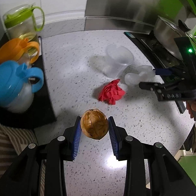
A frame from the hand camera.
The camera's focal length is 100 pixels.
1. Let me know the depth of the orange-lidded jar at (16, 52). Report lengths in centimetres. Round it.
14 cm
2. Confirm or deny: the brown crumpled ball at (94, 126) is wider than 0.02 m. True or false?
true
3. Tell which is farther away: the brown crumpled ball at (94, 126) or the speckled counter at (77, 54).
the speckled counter
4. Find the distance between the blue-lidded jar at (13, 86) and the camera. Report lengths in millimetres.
113 mm
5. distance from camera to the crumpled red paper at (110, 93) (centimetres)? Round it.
19 cm
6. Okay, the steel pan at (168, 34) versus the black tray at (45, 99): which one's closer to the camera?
the black tray
